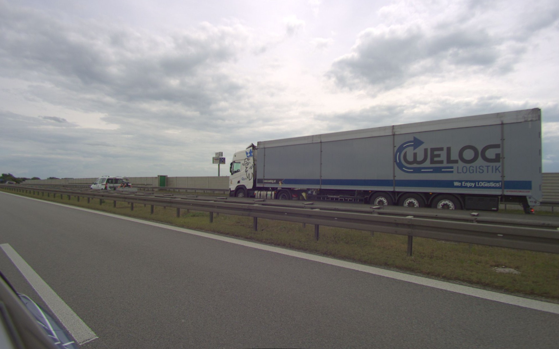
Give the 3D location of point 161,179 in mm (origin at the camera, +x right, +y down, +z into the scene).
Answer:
(-17844, 989, 45560)

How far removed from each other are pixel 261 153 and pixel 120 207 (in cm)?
841

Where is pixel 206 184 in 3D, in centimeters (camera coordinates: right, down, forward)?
(-892, 136, 3787)

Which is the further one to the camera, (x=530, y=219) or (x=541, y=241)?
(x=530, y=219)

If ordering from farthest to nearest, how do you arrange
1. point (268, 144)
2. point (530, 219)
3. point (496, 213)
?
point (268, 144) → point (496, 213) → point (530, 219)

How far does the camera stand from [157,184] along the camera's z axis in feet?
148

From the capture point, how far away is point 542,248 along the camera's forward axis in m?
3.81

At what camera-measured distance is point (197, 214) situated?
1188cm

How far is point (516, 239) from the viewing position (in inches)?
156

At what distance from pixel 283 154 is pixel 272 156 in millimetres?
1355

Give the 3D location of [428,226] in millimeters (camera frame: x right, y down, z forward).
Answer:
(2514, 853, 4771)

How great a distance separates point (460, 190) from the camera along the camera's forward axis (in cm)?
1119

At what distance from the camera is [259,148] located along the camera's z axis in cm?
1844

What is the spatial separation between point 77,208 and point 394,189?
1537 cm

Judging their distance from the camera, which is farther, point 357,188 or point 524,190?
point 357,188

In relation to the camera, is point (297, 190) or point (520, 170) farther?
point (297, 190)

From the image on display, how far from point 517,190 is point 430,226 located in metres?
7.91

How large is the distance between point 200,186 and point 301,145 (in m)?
25.5

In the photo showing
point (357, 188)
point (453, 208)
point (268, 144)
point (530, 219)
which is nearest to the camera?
point (530, 219)

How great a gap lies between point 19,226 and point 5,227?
31cm

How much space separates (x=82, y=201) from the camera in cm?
1902

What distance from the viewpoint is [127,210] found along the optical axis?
1366 centimetres

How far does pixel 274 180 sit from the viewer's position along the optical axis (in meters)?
17.5
